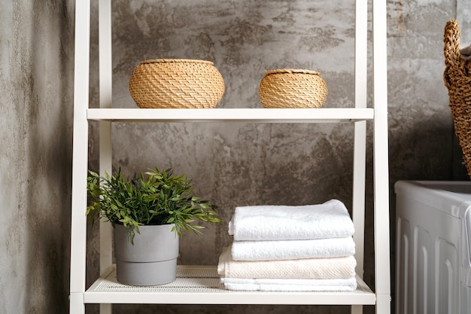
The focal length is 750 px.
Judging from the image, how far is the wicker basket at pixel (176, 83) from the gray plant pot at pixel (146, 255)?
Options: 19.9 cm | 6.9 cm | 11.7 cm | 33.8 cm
33.8 cm
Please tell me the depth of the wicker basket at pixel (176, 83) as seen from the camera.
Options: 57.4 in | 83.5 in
57.4 in
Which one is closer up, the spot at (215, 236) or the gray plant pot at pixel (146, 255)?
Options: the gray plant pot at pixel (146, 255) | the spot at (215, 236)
the gray plant pot at pixel (146, 255)
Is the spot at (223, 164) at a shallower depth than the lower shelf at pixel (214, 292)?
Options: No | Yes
No
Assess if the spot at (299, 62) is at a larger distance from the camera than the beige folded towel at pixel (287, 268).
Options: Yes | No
Yes
